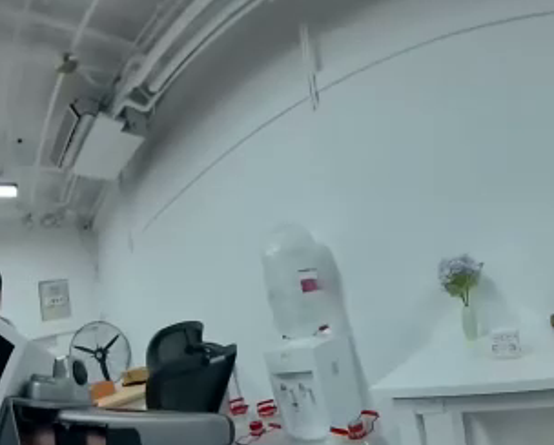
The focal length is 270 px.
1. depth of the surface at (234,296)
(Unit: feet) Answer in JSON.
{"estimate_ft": 6.5}
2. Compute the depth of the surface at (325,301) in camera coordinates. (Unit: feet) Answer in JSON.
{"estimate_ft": 4.3}
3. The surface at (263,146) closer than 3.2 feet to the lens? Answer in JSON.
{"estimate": false}
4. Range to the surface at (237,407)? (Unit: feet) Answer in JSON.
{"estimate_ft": 5.3}
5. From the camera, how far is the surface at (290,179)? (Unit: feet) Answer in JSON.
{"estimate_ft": 5.7}
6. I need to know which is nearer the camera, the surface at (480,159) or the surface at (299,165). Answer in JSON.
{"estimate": "surface at (480,159)"}
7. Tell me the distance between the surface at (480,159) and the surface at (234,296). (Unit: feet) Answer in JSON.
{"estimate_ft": 5.6}
